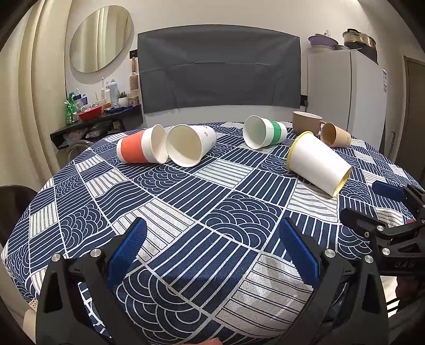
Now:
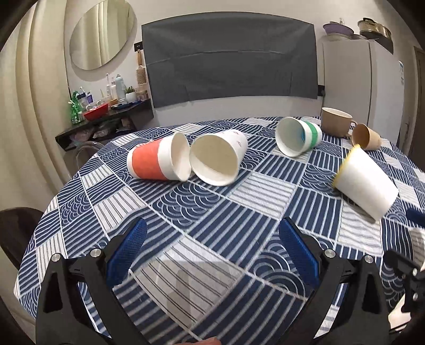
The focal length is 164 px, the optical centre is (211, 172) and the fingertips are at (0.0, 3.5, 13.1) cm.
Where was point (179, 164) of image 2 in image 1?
[159, 151]
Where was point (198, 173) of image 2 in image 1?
[173, 158]
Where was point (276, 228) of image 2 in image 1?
[228, 195]
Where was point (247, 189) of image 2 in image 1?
[210, 170]
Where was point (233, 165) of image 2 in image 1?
[198, 150]
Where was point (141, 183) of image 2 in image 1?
[126, 166]
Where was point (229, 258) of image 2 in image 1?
[186, 212]
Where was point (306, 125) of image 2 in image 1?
[269, 122]
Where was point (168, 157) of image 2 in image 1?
[149, 144]
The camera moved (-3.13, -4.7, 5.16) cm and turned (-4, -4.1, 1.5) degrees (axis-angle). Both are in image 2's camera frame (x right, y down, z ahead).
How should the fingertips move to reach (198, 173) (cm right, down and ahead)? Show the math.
In image 1: (173, 158)
Lens distortion: small
With the camera's turn undone = (173, 158) rotated by (4, 4.1, -1.5) degrees = (184, 147)
Shift in y = 147 − 173 = -26 px
Pixels from centre = 147 − 172 = -25 px
Depth = (focal length × move down − pixels from centre × move ahead) ÷ shift = (164 × (-4.7) − (-25) × 5.16) ÷ (-26) = (-770.8 − (-129)) ÷ (-26) = -641.8 ÷ (-26) = 24.7 cm
Right of the camera = (x − centre x) × depth ÷ focal length = (198 − 211) × 24.7 ÷ 164 = -2.0 cm
Down from the camera = (y − centre y) × depth ÷ focal length = (173 − 172) × 24.7 ÷ 164 = 0.2 cm
Offset = (right, down, depth) − fingertips = (-2.0, 0.2, 24.7) − (0.0, 3.5, 13.1) = (-2.0, -3.3, 11.6) cm
Would closing now pinch that exact spot? no
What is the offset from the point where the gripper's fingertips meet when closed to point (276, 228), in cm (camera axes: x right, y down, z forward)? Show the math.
In image 1: (228, 195)
Lens distortion: too large to triangulate
Estimated depth ≈ 16.1 cm
Right of the camera ≈ 7.0 cm
Down from the camera ≈ 6.1 cm
Offset = (right, down, depth) − fingertips = (7.0, 6.1, 16.1) − (0.0, 3.5, 13.1) = (7.0, 2.6, 3.0) cm
Would closing now pinch that exact spot? no
